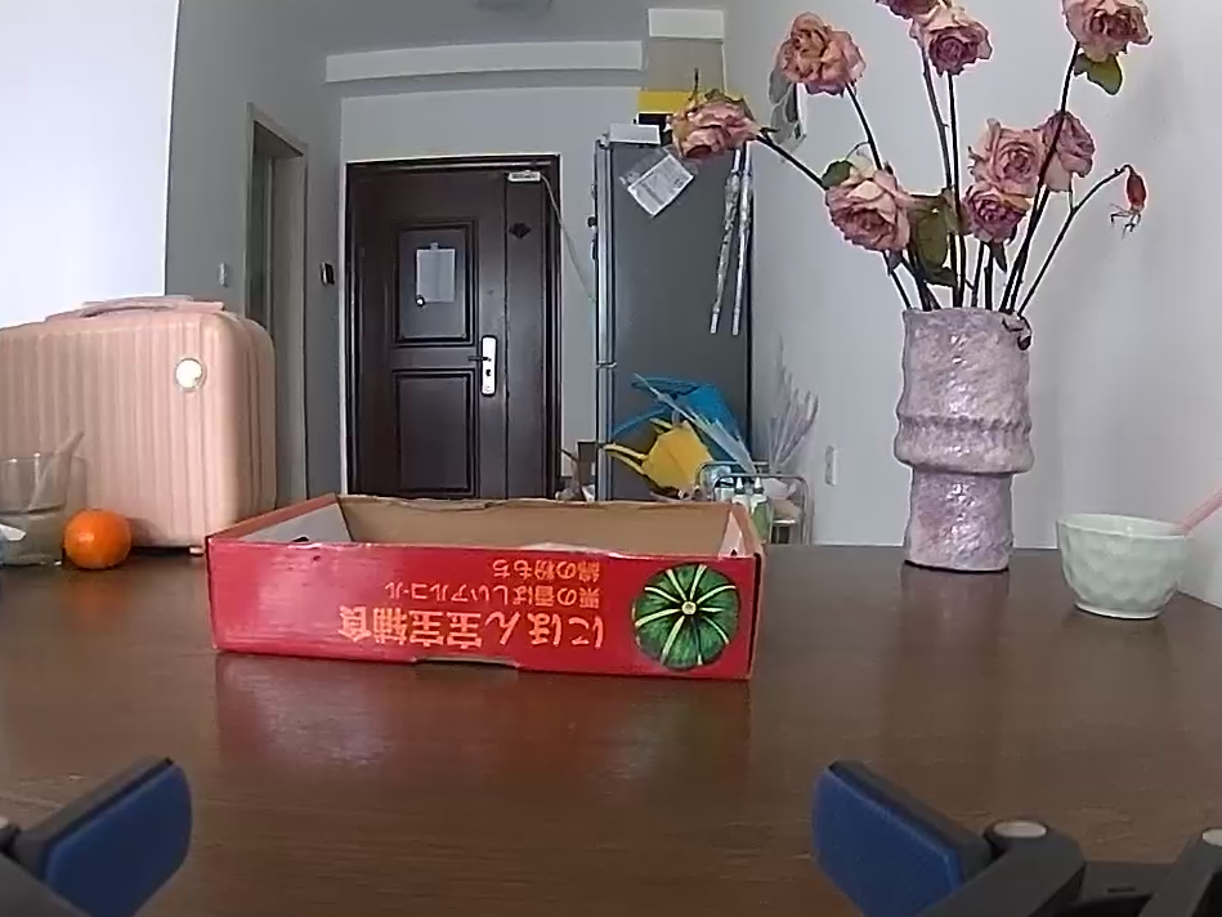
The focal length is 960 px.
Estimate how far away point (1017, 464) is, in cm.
78.9
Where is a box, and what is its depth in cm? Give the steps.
Location: (535, 586)
Edge pixels: (209, 577), (759, 591)
Size in the image = sqrt((759 - 209)^2 + (591 - 577)^2) = 550 px
Physical size: about 32.2 cm
Depth = focal length * physical size / size in the image = 960 * 32.2 / 550 = 56.2 cm
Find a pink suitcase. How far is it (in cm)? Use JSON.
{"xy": [162, 388], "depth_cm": 87.2}
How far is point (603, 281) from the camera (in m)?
3.386
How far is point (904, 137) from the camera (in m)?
1.504
